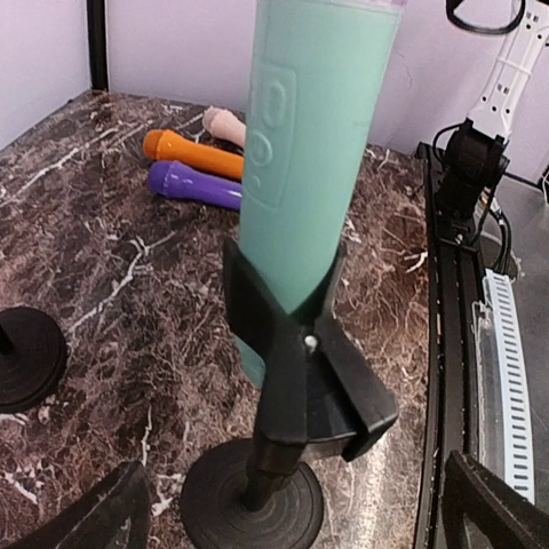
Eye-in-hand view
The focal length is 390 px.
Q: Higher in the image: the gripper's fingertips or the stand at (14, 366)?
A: The stand at (14, 366) is higher in the image.
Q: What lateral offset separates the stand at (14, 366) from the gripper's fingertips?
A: 247 mm to the left, approximately.
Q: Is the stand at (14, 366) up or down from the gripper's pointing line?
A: Go down.
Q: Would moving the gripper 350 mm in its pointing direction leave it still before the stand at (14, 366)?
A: no
